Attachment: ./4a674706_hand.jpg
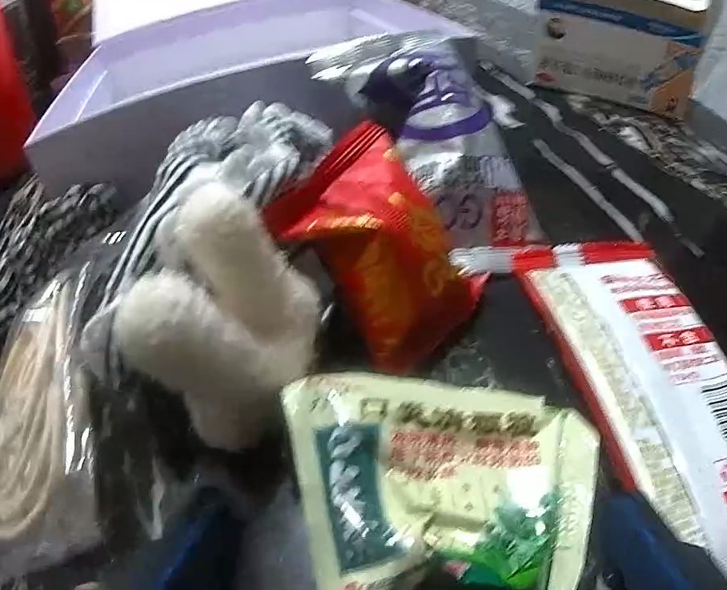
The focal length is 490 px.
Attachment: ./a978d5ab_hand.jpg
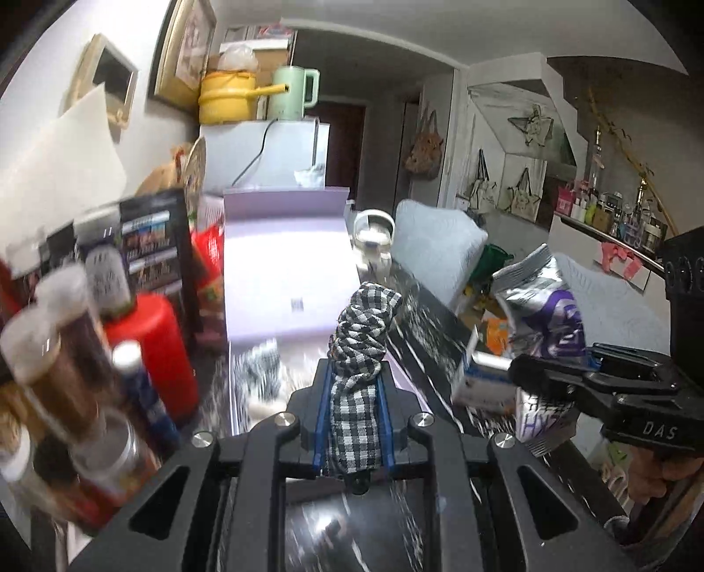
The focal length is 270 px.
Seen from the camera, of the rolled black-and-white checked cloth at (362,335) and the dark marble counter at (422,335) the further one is the dark marble counter.
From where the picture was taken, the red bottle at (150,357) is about 227 millimeters away.
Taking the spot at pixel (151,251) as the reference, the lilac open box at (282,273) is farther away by 132 millimeters.
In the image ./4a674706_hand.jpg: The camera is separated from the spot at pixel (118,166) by 201 millimeters.
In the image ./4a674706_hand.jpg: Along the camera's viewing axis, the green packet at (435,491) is 99 millimeters out.
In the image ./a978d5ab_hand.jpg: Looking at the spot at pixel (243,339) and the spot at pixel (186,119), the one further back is the spot at pixel (186,119).
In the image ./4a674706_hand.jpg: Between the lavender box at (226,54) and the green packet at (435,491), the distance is 394 millimeters.
